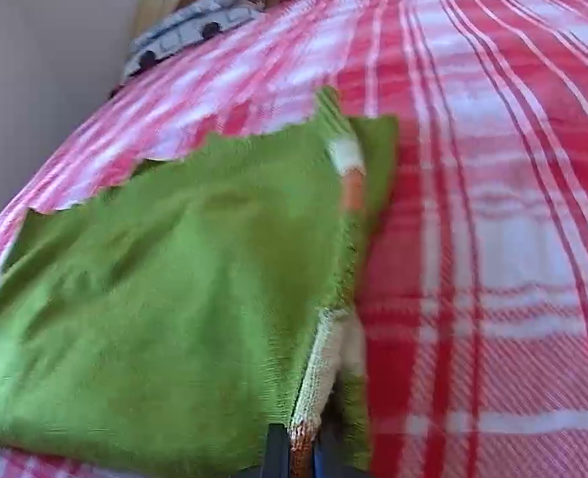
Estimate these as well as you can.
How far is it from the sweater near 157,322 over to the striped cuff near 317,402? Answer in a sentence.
The sweater near 157,322 and the striped cuff near 317,402 sit about 10.7cm from each other.
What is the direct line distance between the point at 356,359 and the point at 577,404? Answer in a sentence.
Taking depth into account, the point at 356,359 and the point at 577,404 are 7.9cm apart.
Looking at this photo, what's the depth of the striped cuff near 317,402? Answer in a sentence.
In camera coordinates, the striped cuff near 317,402 has a depth of 11.6cm.
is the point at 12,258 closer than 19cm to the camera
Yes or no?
No.
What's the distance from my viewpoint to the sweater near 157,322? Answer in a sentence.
The depth at the sweater near 157,322 is 19.2cm.
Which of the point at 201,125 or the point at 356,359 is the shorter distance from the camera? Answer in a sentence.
Weighing the point at 201,125 against the point at 356,359 for camera distance, the nearer is the point at 356,359.
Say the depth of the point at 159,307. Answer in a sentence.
The range from the camera to the point at 159,307 is 19.9cm.
